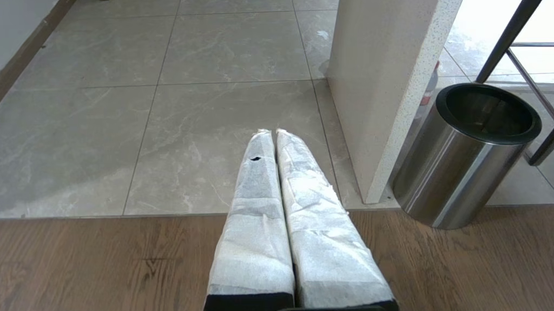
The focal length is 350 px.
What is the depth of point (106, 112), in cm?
128.8
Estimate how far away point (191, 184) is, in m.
1.05
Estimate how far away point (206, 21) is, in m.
1.75
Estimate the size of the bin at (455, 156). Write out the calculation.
Actual size ≈ 36.9 cm
Opposite edges: (410, 215), (506, 91)
Apparent size = √((506 − 410)² + (215 − 91)²) = 157 px
